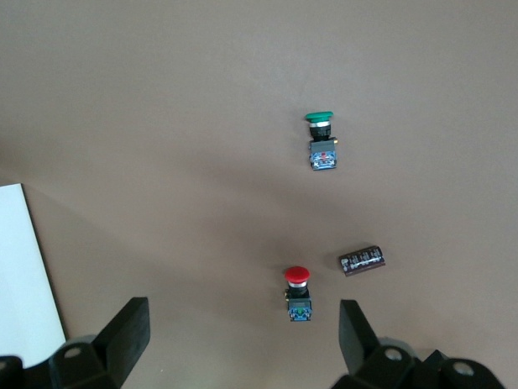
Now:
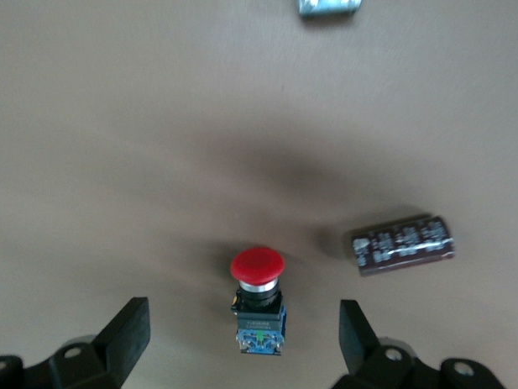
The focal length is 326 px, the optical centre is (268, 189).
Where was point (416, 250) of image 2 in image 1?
[369, 262]
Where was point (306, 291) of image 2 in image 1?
[320, 288]
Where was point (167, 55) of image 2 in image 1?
[253, 181]
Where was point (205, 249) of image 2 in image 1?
[268, 269]
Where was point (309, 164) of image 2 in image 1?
[318, 225]
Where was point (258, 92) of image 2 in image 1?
[294, 196]
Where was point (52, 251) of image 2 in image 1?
[185, 276]
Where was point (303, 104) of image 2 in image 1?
[314, 200]
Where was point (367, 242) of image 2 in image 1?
[347, 260]
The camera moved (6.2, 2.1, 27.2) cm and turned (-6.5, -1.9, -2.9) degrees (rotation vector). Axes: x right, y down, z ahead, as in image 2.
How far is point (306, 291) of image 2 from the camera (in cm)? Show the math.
Match in image 1: (320, 288)
Lens distortion: small
Without the rotation = (320, 288) rotated by (6.5, 1.9, 2.9) degrees = (325, 252)
Disparity in y = 252 - 291 = -39 px
Pixels from centre = 252 - 189 = 63 px
Depth = (focal length * move down - pixels from centre * move ahead) / disparity = (326 * 2.1 - 63 * 27.2) / (-39) = (684.6 - 1713.6) / (-39) = -1029 / (-39) = 26.4 cm
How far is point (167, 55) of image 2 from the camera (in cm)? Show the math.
Match in image 1: (253, 181)
Lens distortion: small
Without the rotation = (253, 181) rotated by (6.5, 1.9, 2.9) degrees = (265, 143)
Disparity in x = 265 - 167 = 98 px
Pixels from centre = 265 - 268 = -3 px
Depth = (focal length * move right - pixels from centre * move ahead) / disparity = (326 * 6.2 - (-3) * 27.2) / 98 = (2021.2 - (-81.6)) / 98 = 2102.8 / 98 = 21.5 cm
